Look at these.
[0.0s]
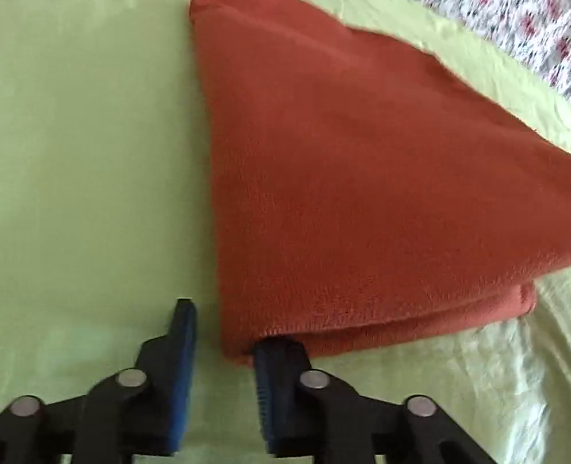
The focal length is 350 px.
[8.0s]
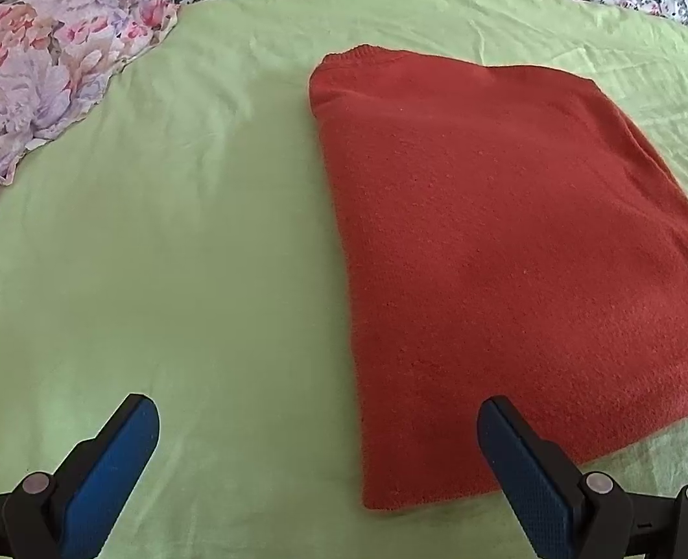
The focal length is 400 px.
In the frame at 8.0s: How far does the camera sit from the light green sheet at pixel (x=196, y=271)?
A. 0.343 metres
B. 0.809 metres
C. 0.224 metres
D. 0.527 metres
C.
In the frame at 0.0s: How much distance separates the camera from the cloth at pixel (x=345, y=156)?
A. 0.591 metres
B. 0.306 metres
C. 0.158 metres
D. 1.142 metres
C.
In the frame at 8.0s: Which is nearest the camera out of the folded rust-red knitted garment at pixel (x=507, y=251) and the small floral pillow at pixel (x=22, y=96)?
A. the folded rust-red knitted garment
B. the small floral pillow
A.
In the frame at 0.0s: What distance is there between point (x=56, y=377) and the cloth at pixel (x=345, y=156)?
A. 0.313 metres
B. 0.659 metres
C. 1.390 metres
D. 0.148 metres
D.
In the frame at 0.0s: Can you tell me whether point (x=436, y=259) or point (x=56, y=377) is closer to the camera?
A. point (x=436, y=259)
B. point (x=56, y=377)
B.
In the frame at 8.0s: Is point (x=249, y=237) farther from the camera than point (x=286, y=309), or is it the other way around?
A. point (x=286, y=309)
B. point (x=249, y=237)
B.
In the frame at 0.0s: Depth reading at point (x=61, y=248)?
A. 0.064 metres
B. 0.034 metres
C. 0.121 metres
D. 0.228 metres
C.
